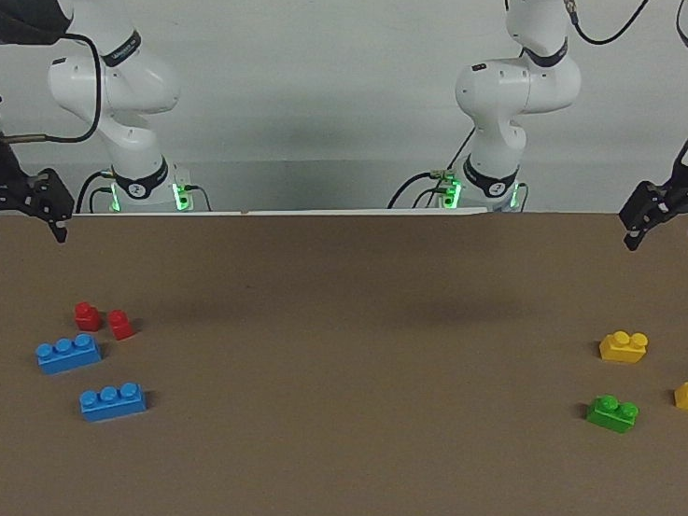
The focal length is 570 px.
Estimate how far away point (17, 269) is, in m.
1.137
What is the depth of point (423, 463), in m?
0.922
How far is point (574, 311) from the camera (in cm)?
110.4
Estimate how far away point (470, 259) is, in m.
1.179
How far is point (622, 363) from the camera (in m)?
1.028
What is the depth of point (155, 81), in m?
1.082
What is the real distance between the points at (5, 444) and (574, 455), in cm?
92.2
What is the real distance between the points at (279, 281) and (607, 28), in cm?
123.4
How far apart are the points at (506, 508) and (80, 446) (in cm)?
68.1
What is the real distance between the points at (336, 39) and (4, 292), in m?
1.074
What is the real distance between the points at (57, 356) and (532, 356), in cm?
83.6
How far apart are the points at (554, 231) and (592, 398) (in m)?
0.404
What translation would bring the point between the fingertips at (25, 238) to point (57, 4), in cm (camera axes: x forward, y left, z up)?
-18.7, -12.7, 19.5
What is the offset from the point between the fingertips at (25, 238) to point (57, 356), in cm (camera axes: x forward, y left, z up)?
24.5, 7.3, -16.5
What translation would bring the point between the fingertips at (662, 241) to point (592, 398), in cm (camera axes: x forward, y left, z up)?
21.8, -0.9, -23.9
